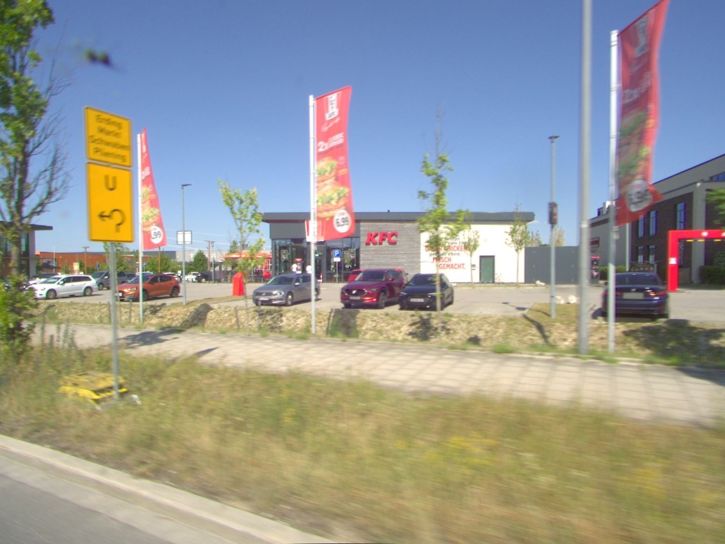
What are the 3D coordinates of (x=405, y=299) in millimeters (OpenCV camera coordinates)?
(1716, 1087, 18088)

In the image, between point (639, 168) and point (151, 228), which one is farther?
point (151, 228)

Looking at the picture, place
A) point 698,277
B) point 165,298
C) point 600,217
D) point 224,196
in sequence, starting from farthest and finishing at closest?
point 600,217 → point 698,277 → point 165,298 → point 224,196

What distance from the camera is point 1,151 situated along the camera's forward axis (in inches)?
229

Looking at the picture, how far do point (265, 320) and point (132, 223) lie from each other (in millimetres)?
13260

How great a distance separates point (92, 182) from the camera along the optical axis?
507 centimetres

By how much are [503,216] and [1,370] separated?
3691 cm

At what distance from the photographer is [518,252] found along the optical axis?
33.5 meters

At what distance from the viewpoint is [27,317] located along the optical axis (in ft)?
21.1

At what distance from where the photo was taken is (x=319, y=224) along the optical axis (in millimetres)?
12900

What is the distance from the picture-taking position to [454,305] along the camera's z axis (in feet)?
67.1

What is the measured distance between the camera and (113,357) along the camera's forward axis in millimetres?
6828

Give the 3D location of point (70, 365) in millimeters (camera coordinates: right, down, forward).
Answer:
(-4359, 1340, 6397)

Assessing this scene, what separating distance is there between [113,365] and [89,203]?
242cm

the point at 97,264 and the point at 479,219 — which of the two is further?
the point at 97,264

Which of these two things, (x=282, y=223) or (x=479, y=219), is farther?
(x=282, y=223)

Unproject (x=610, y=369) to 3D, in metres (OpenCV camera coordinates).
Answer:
(3.50, 1.33, 6.49)

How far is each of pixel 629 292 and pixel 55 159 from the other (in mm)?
14896

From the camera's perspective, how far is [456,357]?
290 inches

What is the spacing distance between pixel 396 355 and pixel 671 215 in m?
38.1

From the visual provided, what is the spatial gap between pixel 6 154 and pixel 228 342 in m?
4.84

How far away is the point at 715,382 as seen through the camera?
5715 mm

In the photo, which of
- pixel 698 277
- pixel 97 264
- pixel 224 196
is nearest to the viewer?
pixel 224 196
